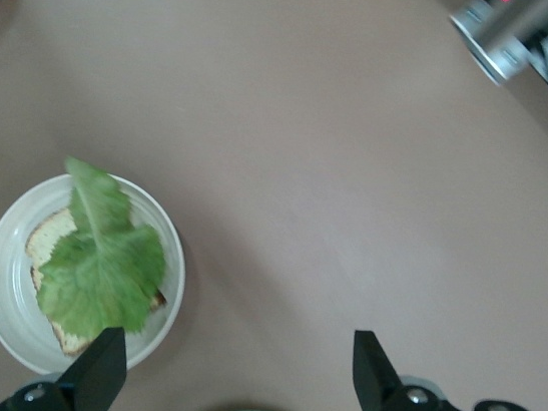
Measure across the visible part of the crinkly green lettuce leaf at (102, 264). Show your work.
Actual span ~ 13.1 cm
Edges: (85, 337), (121, 191)
Apparent span = sqrt((121 - 85)**2 + (337 - 191)**2) = 150 px
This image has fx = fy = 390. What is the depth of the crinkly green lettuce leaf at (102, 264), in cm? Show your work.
Depth = focal length * actual span / apparent span = 390 * 13.1 / 150 = 34.1 cm
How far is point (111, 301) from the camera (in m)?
0.33
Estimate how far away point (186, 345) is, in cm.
38.7
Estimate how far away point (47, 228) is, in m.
0.39
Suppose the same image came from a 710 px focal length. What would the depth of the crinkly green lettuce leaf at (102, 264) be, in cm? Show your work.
Depth = focal length * actual span / apparent span = 710 * 13.1 / 150 = 62.0 cm
